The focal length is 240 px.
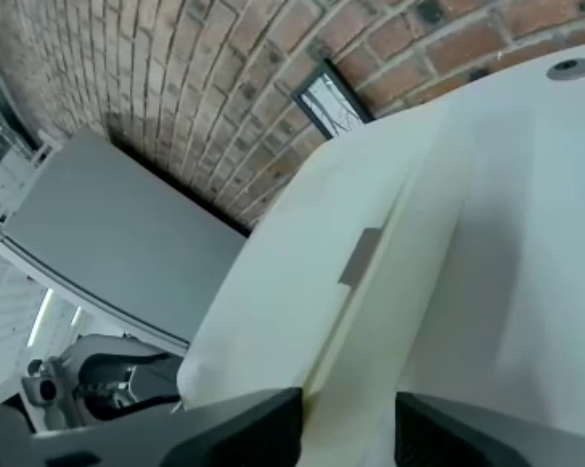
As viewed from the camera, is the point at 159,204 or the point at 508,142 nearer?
the point at 508,142

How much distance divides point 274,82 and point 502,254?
0.502 metres

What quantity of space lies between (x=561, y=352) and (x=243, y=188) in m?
0.901

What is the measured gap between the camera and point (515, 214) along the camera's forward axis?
12.0cm

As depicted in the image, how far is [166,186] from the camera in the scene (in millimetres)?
968

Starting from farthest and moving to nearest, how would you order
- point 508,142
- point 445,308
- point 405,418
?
1. point 508,142
2. point 445,308
3. point 405,418

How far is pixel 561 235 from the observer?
0.086m

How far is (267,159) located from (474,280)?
25.11 inches

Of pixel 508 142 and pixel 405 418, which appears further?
pixel 508 142

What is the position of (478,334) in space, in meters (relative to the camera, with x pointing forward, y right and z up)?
(0.100, 0.100, -0.053)

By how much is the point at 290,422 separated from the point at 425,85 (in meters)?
0.447

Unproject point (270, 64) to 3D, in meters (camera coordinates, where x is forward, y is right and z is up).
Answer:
(0.439, -0.053, 0.319)

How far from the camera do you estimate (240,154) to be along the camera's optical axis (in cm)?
72.7

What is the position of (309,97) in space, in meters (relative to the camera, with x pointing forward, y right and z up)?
(0.442, 0.022, 0.256)

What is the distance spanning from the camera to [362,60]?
350mm

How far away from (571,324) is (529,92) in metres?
0.249

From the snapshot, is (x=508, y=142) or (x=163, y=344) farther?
(x=163, y=344)

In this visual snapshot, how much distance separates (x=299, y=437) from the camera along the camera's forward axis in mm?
85

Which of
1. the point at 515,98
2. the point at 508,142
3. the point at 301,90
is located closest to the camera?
the point at 508,142

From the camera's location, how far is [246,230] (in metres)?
1.156

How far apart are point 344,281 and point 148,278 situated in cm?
94.8

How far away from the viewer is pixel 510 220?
0.121 meters

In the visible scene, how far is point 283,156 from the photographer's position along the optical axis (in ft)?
2.122
